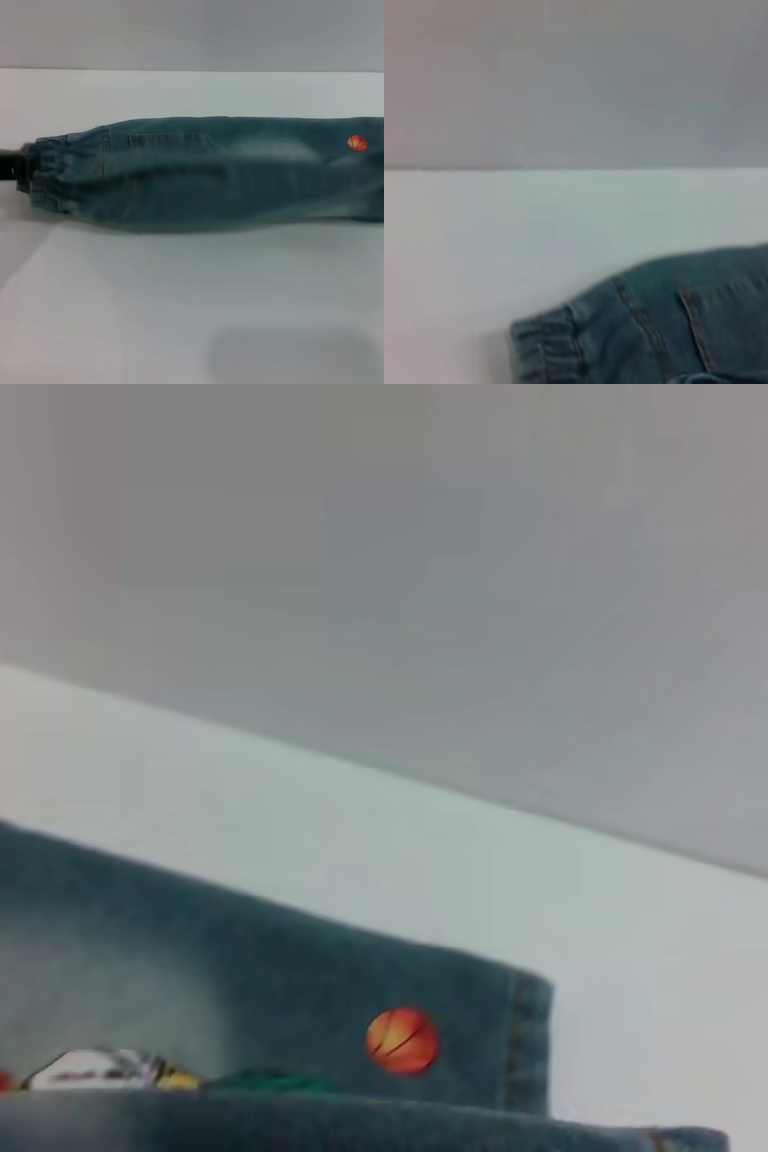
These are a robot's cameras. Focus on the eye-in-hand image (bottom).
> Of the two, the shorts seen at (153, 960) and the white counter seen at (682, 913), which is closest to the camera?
The shorts.
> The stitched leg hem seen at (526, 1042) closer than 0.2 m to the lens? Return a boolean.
False
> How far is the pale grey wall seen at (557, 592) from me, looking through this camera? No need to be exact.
0.41 m.
